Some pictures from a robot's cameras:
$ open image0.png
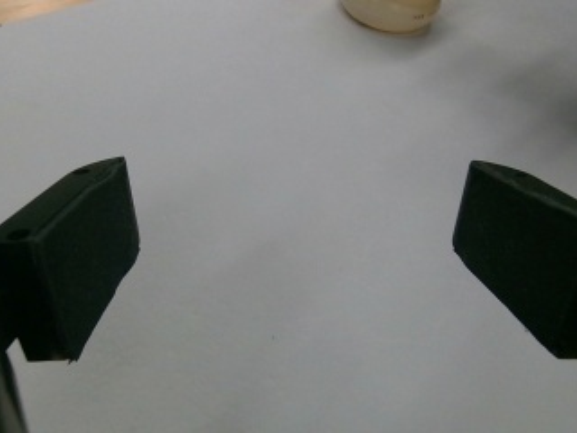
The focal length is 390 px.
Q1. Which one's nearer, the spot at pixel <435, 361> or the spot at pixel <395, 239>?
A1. The spot at pixel <435, 361>.

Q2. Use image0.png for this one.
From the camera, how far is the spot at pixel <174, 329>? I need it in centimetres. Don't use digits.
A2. Twenty-one centimetres.

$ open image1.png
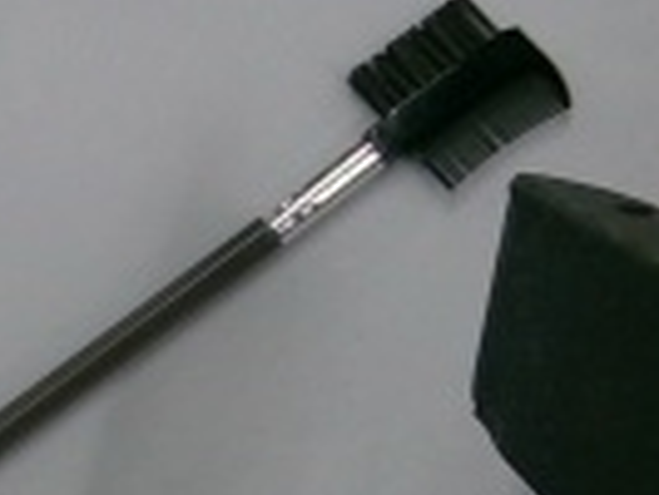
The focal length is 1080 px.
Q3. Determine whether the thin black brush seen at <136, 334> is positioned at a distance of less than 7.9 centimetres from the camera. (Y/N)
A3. N.

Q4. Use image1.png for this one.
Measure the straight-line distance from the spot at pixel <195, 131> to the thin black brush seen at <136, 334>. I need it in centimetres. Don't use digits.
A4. Four centimetres.

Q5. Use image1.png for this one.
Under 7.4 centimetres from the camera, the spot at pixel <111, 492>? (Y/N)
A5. N.

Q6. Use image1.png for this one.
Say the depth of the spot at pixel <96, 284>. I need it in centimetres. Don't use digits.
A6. Seventeen centimetres.

